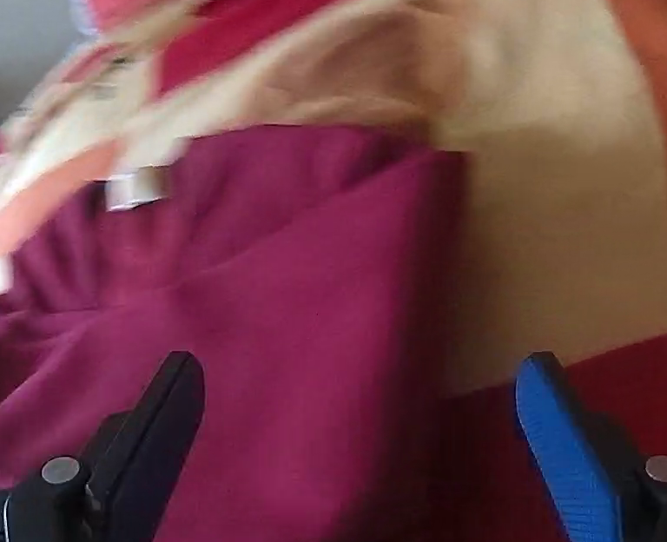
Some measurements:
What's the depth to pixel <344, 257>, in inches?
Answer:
Looks like 7.5 inches.
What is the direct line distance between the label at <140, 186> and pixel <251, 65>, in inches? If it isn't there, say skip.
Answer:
Somewhere around 4.0 inches.
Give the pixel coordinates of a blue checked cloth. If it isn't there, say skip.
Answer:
skip
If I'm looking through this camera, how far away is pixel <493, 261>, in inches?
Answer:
7.3 inches.
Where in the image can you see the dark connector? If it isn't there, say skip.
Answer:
skip
